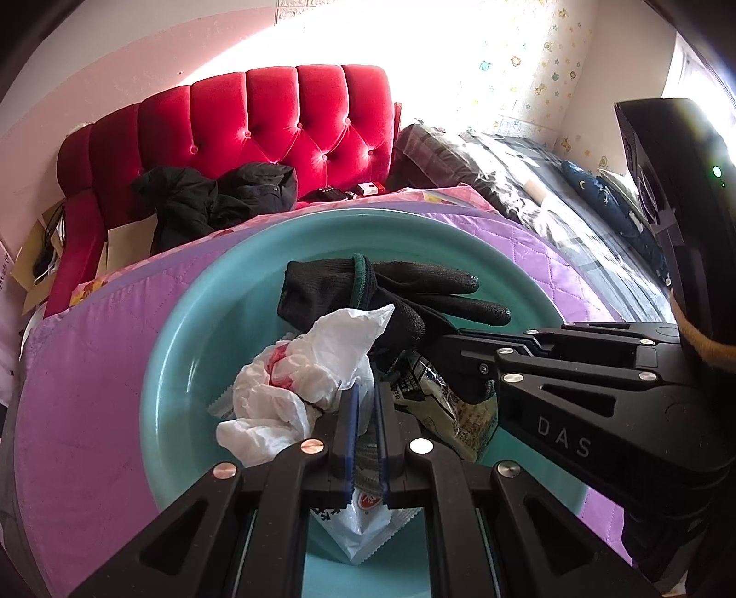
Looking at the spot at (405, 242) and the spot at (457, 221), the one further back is the spot at (457, 221).
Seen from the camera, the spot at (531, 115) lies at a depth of 49 inches.
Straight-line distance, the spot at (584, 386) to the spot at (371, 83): 44 inches.
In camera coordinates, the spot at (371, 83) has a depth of 30 inches.
